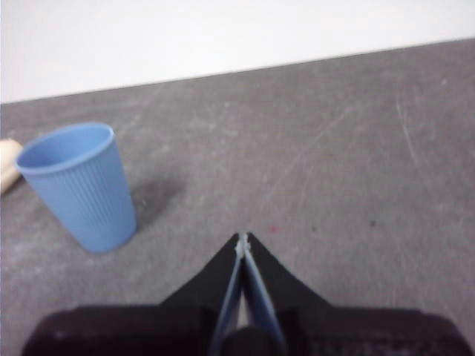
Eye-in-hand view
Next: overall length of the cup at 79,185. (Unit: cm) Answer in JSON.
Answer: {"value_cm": 11.8}
